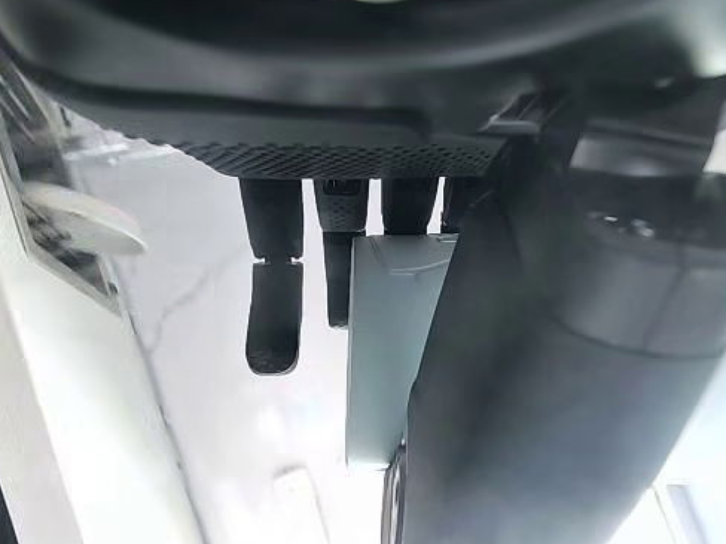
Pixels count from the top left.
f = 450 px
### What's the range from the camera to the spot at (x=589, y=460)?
approx. 0.065 meters

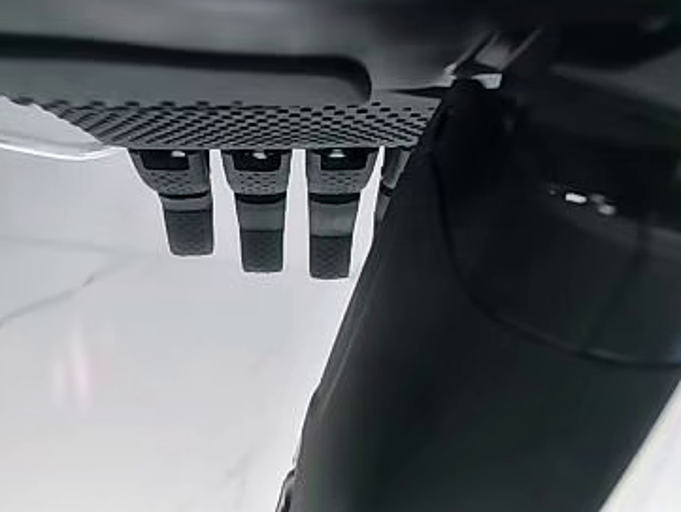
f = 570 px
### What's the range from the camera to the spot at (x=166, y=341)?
approx. 0.879 meters

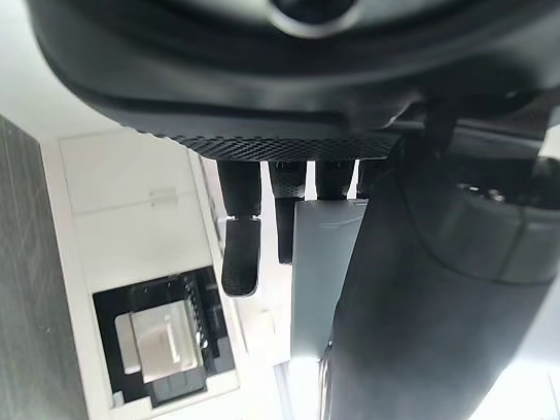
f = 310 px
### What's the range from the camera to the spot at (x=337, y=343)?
approx. 0.084 meters

